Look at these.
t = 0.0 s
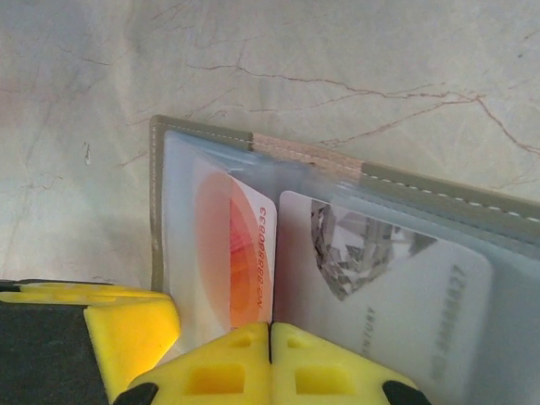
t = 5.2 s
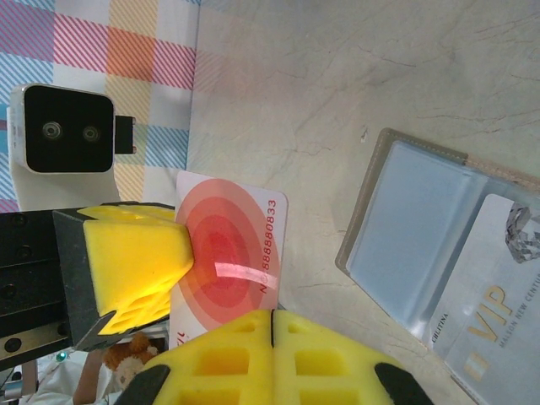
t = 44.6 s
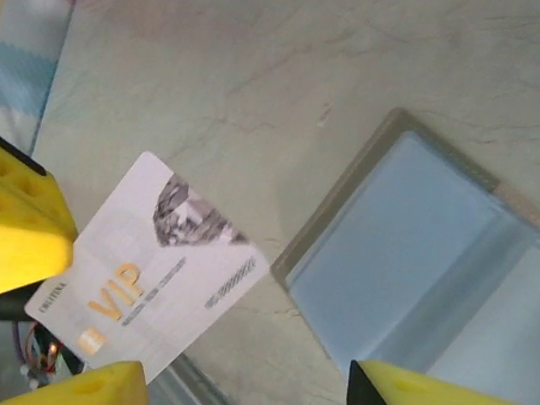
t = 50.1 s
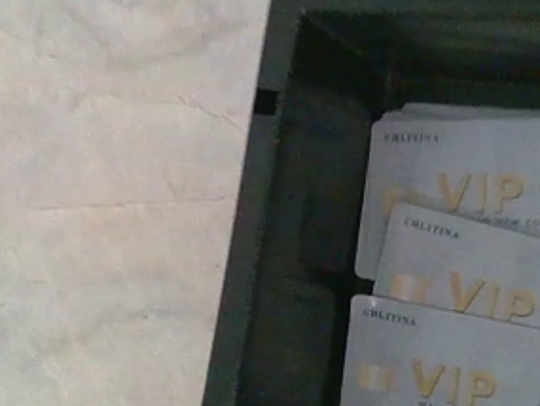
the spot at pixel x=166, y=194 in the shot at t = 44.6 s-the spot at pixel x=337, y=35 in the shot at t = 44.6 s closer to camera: The spot at pixel x=166, y=194 in the shot at t = 44.6 s
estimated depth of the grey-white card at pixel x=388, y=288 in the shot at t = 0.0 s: 9.0 cm
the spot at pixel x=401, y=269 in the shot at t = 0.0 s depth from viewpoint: 8.7 cm
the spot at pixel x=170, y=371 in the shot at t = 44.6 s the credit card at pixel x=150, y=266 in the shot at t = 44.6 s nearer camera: The credit card at pixel x=150, y=266 in the shot at t = 44.6 s
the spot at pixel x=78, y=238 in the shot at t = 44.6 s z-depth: 15.7 cm
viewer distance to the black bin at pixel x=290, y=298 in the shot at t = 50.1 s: 21.6 cm
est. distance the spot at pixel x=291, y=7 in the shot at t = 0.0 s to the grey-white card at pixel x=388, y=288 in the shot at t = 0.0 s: 8.8 cm
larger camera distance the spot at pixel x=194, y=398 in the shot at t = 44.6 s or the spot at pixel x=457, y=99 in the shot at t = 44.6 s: The spot at pixel x=194, y=398 in the shot at t = 44.6 s
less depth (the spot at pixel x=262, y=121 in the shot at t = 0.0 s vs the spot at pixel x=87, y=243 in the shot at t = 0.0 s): The spot at pixel x=262, y=121 in the shot at t = 0.0 s
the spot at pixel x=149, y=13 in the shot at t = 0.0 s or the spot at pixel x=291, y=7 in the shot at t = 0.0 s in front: The spot at pixel x=291, y=7 in the shot at t = 0.0 s
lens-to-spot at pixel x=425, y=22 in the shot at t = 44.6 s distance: 21.9 cm
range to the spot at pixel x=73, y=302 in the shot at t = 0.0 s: 12.4 cm
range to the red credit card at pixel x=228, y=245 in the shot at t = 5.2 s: 10.6 cm
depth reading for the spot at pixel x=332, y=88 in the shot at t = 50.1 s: 22.2 cm
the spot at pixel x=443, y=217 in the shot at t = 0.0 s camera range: 8.4 cm
